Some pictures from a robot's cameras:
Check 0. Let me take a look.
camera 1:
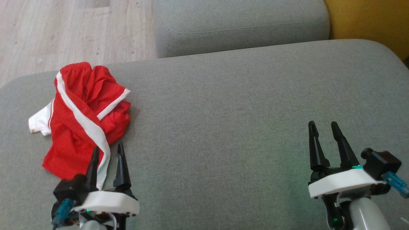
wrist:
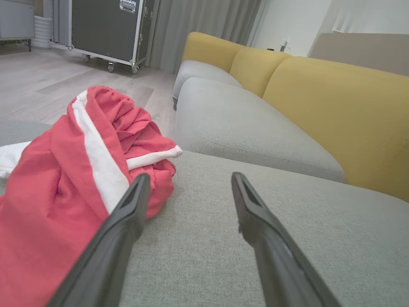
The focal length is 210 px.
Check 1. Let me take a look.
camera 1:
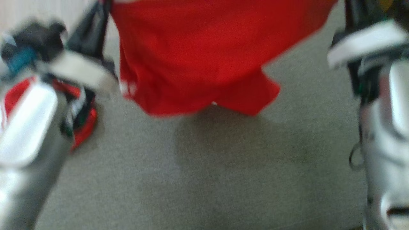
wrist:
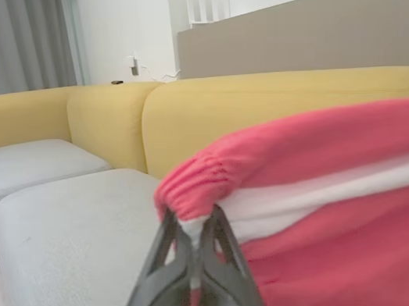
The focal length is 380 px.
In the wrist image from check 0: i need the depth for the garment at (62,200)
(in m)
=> 0.18 m
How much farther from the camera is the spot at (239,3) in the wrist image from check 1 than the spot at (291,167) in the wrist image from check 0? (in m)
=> 1.15 m
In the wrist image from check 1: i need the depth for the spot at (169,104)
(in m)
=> 1.38 m
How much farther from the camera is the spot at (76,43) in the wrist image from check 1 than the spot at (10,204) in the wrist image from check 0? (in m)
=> 2.97 m
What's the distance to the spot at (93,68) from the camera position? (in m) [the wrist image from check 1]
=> 2.89 m
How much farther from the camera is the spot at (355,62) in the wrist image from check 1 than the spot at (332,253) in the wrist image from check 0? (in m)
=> 0.79 m
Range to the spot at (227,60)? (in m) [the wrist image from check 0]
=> 2.60 m
